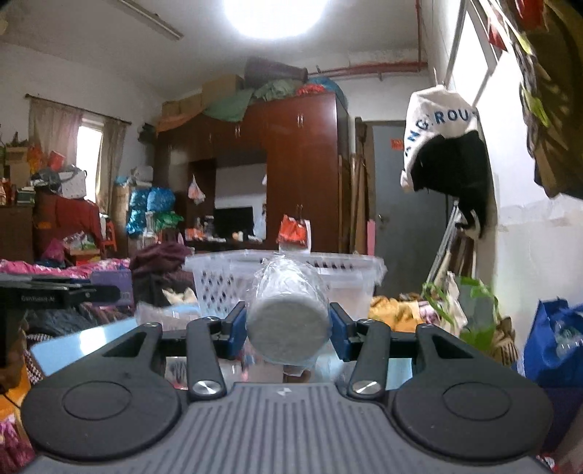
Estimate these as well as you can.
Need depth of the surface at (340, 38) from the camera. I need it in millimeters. 2506 mm.
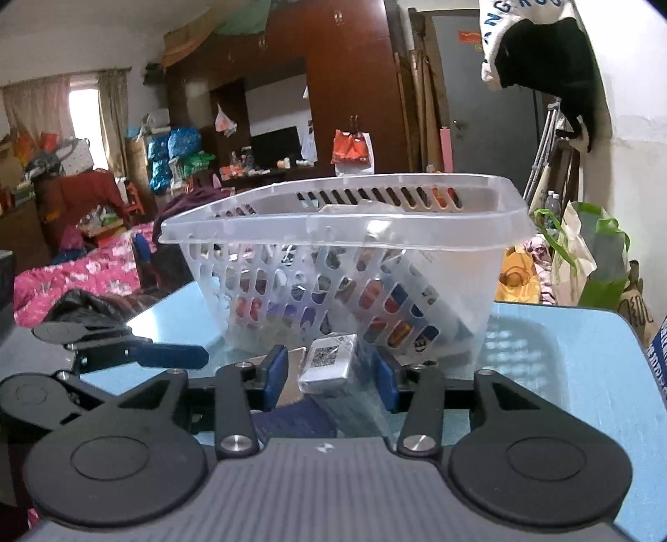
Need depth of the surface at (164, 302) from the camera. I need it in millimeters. 412 mm.
